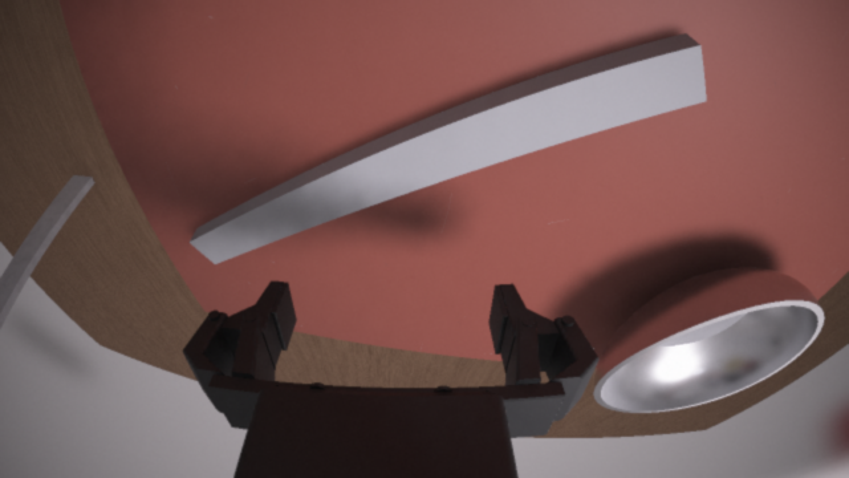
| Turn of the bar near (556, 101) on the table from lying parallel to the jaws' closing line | 30 deg |
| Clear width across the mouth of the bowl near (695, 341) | 6 inches |
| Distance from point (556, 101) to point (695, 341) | 10 inches |
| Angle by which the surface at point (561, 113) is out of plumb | 90 deg |
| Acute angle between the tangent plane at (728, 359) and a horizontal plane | 51 deg |
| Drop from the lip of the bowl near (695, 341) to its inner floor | 2 inches |
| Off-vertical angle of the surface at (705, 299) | 18 deg |
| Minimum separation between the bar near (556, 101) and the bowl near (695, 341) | 4 inches |
